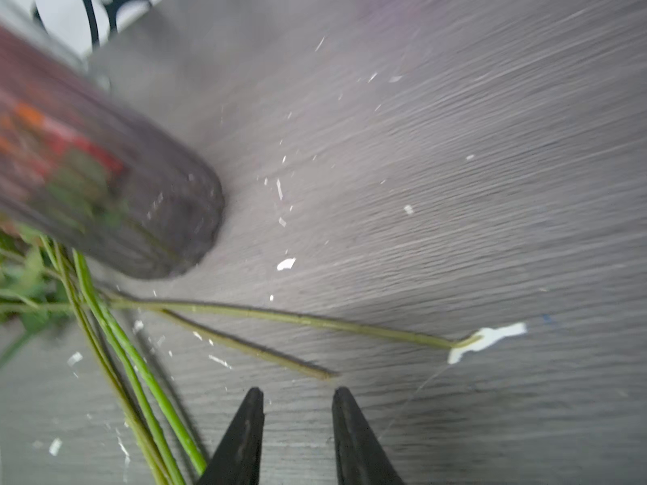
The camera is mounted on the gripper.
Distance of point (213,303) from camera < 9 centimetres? No
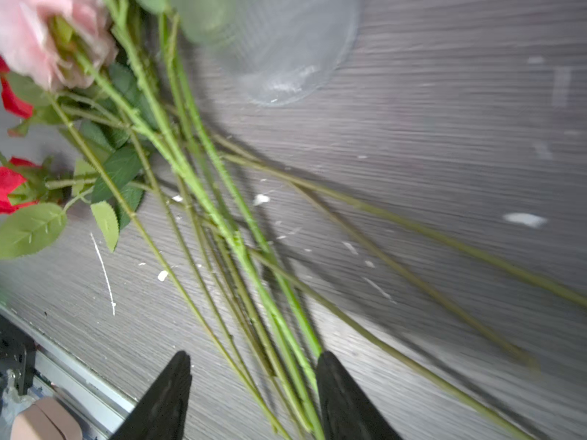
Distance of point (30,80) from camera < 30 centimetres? Yes
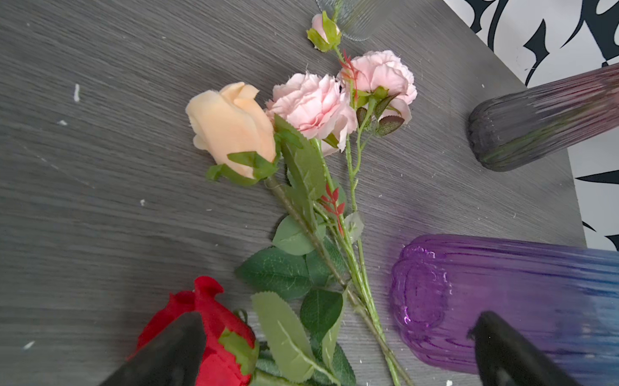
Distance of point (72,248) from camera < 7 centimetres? No
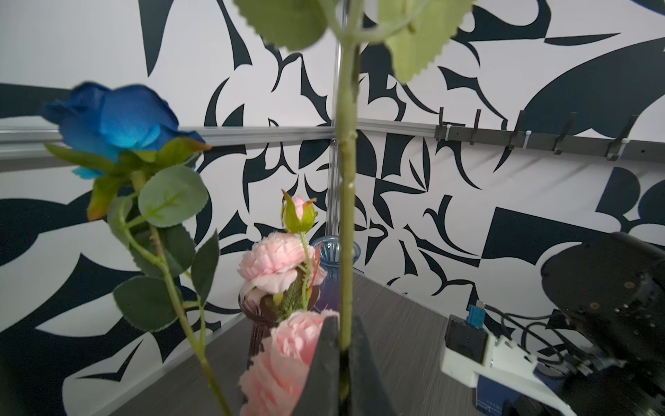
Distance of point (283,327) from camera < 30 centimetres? Yes
